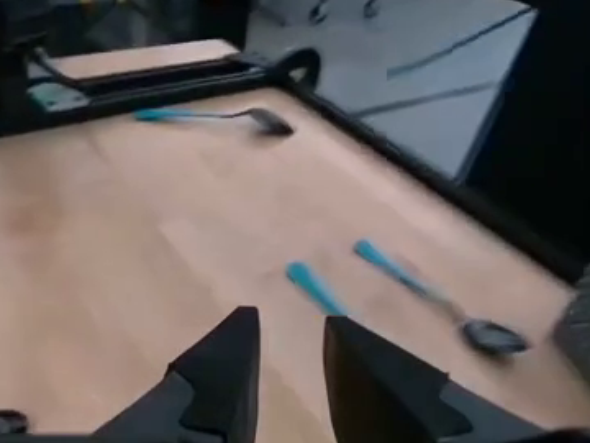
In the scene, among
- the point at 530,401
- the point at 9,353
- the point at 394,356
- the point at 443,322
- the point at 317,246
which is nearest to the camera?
the point at 394,356

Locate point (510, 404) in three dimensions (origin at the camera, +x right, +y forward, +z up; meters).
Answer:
(0.156, 0.398, -0.134)

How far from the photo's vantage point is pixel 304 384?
37.8 centimetres

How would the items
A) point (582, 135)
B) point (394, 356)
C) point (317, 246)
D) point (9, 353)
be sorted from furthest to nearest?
point (582, 135) > point (317, 246) > point (9, 353) > point (394, 356)

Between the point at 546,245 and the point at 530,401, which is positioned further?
the point at 546,245

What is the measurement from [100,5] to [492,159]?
172.1 cm

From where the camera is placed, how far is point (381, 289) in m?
0.472

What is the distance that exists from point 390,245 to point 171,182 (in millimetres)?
230

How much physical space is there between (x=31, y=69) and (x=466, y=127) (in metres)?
2.501

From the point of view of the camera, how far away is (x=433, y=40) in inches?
149.15

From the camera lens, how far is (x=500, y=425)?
0.061m

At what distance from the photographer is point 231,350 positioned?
8.0 cm

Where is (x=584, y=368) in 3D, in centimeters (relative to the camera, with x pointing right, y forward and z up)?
(22.1, 42.5, -11.3)

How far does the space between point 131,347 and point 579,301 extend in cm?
34.2

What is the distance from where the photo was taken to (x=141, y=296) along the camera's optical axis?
41.4cm

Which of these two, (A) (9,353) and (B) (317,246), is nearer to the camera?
(A) (9,353)

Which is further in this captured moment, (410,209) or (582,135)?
(582,135)

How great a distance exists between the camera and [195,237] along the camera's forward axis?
1.580ft

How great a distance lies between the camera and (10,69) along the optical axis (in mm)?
528

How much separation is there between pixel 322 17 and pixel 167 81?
10.869 feet

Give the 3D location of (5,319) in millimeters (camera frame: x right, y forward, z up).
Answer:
(-214, 372, -72)

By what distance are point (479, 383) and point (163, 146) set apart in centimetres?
40.0

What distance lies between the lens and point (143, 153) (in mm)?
579
